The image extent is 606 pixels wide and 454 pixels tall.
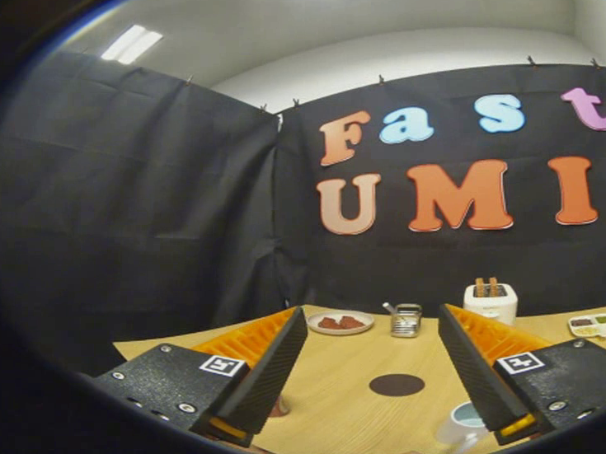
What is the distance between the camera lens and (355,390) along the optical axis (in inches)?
18.32

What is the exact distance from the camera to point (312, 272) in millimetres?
1361

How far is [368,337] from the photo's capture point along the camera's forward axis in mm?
760

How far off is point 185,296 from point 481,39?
2152 millimetres

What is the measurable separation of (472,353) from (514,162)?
0.98m

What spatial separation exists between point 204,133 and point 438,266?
4.276ft

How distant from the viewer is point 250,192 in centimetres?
145.3

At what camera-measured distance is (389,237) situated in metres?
1.06

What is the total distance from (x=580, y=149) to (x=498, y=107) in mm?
385

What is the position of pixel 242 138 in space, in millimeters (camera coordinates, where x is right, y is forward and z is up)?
(-358, 1422, 553)

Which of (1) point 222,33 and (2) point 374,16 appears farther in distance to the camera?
(1) point 222,33

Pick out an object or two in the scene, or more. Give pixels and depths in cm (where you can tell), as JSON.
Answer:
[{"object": "dark round coaster", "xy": [396, 384], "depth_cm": 45.1}, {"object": "small metal holder", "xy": [405, 320], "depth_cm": 71.1}, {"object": "white toaster", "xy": [490, 300], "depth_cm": 49.8}, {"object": "pale cup", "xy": [463, 423]}, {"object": "sectioned dish", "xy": [598, 325]}]

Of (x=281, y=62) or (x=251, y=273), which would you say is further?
(x=281, y=62)

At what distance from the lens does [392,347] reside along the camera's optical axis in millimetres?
655

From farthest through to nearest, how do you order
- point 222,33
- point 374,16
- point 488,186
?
point 222,33 → point 374,16 → point 488,186

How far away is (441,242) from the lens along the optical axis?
905mm

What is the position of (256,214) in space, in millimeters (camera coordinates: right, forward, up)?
(-253, 1451, 74)

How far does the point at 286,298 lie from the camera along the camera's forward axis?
1.41 m
